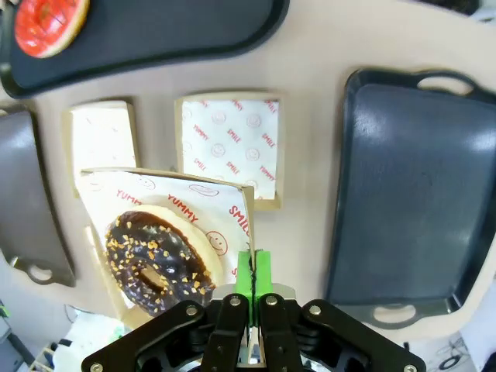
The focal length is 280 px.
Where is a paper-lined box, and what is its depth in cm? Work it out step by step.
Position in the image: (229, 132)
Endpoints: (177, 150), (283, 150)
Apparent size = 283 - 177 = 106 px
Physical size: about 14.2 cm
Distance from the camera = focal length * physical size / apparent size = 280 * 14.2 / 106 = 37.5 cm
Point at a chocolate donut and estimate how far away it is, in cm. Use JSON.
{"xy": [150, 243], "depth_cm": 15.5}
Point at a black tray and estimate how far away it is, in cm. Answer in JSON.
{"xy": [415, 222], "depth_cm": 36.3}
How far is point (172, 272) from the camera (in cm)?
16.0
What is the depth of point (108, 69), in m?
0.340
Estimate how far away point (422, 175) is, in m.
0.336
